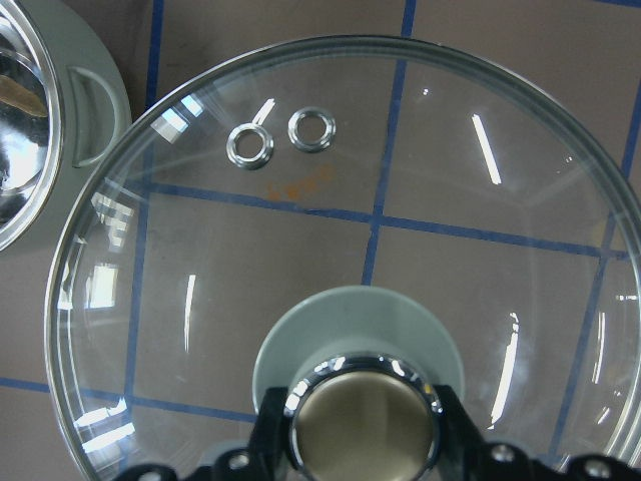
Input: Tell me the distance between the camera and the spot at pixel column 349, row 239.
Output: 401 millimeters
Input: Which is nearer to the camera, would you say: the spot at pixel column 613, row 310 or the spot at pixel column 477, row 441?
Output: the spot at pixel column 477, row 441
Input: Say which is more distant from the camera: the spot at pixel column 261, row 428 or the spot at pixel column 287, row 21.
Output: the spot at pixel column 287, row 21
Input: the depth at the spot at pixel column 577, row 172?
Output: 159 millimeters
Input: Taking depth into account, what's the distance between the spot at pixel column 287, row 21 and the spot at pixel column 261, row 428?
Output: 401 millimeters
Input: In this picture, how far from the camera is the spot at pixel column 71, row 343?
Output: 186 millimeters
